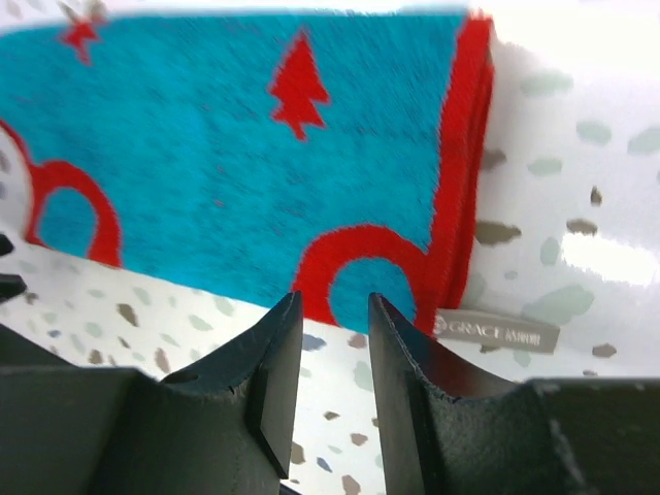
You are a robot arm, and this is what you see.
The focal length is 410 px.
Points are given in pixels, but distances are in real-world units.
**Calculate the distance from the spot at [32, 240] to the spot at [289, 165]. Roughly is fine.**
0.21 metres

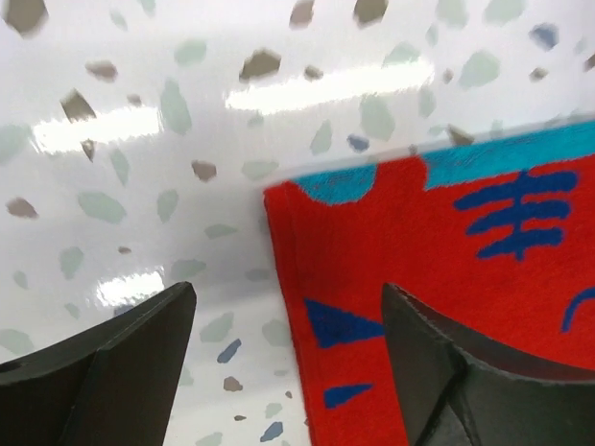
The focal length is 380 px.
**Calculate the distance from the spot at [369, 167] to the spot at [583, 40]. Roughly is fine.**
0.13 metres

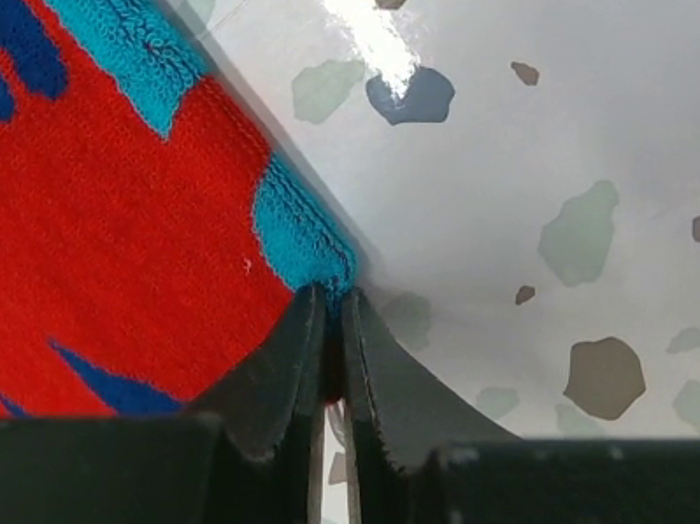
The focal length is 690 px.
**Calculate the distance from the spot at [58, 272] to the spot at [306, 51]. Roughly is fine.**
0.08 metres

